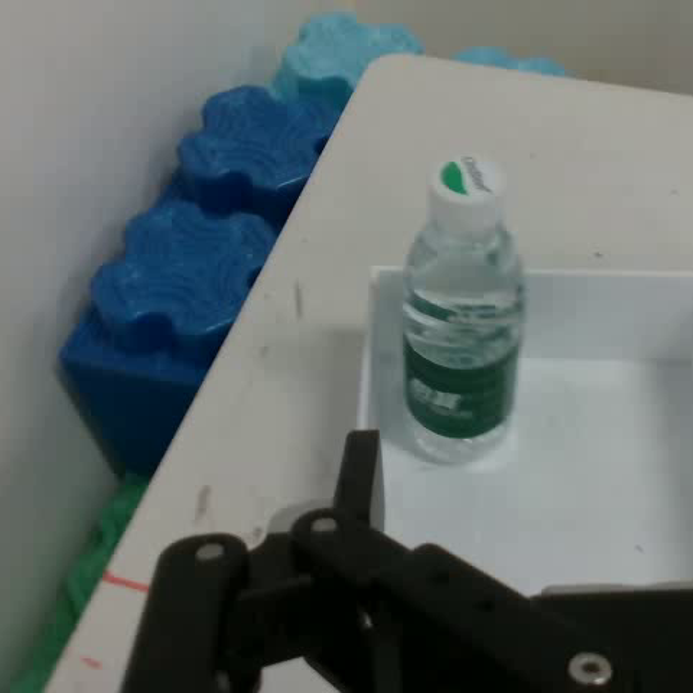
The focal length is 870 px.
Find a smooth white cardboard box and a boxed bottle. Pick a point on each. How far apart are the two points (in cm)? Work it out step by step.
Smooth white cardboard box: pixel (599, 478), depth ~ 48.1 cm
Boxed bottle: pixel (462, 316), depth ~ 39.5 cm
Gap in the image plane ~ 11.7 cm
Depth gap = 48.1 - 39.5 = 8.6 cm
Distance = sqrt(gap in the image plane**2 + depth gap**2) = sqrt(11.7**2 + 8.6**2) = 14.5 cm
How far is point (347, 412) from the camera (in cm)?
51.1
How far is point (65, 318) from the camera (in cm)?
63.9
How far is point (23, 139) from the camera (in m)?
0.56
